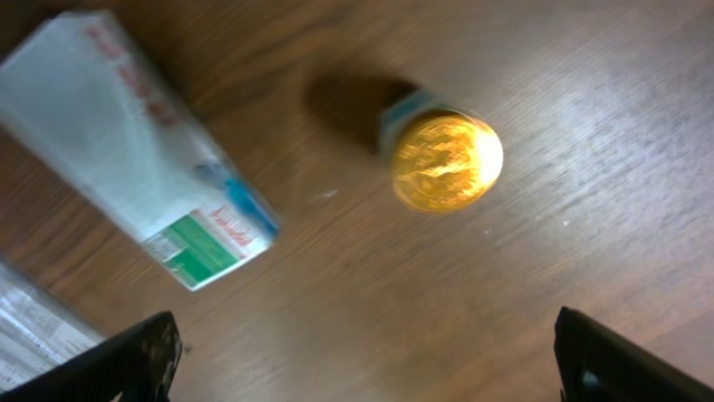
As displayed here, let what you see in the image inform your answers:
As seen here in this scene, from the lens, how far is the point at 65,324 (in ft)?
0.681

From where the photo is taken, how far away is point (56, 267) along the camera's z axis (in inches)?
8.17

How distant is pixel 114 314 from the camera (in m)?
0.224

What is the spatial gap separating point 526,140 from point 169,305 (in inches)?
8.94

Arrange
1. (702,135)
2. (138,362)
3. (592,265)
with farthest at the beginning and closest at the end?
(592,265) → (702,135) → (138,362)

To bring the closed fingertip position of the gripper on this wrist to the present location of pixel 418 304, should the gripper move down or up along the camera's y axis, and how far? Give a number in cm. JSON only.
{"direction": "down", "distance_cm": 3.1}

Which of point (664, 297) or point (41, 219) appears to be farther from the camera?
point (664, 297)

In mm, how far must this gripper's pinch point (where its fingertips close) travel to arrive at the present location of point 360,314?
141

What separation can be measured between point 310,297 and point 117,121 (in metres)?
0.139

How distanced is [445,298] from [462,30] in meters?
0.153

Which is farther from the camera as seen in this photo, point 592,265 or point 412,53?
point 592,265

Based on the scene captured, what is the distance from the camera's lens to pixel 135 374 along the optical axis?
7.5cm

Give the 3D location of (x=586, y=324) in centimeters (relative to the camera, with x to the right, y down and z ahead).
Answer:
(5.3, 2.8, 8.1)

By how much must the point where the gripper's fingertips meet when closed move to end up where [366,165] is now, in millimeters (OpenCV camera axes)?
(7, -52, 93)

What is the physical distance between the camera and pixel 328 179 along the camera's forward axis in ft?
0.623

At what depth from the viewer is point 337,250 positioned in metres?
0.209

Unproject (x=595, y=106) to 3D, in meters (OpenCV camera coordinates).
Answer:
(0.120, -0.046, 0.178)

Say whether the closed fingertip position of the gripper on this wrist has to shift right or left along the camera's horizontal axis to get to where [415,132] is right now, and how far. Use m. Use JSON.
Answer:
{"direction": "right", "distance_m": 0.022}

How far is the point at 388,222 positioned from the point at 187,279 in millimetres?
109

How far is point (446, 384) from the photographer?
0.261m

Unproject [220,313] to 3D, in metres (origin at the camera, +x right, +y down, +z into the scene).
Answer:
(-0.084, 0.071, 0.226)

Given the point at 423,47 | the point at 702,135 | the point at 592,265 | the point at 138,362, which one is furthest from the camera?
the point at 592,265

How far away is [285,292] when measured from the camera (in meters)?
0.221

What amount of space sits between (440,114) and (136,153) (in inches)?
4.85

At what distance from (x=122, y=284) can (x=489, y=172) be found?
0.700ft

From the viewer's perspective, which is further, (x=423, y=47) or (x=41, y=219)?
(x=41, y=219)

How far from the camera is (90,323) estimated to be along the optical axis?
0.226 meters
